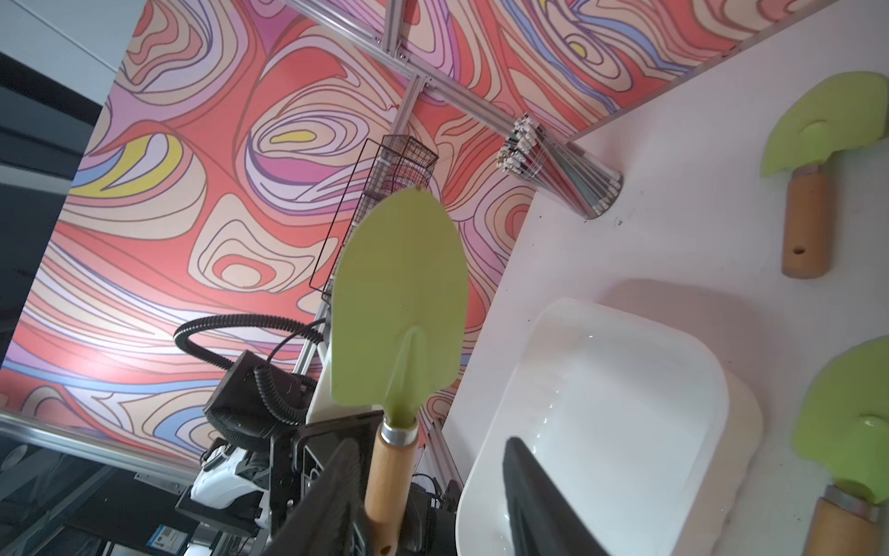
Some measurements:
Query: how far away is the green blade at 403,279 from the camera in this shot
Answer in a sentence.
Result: The camera's distance to the green blade at 403,279 comes out to 14.2 cm.
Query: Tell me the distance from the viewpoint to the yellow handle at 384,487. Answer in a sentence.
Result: The yellow handle at 384,487 appears at a camera distance of 15.0 cm.
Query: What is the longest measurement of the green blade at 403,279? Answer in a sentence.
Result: Tip to tip, the green blade at 403,279 measures about 9.8 cm.
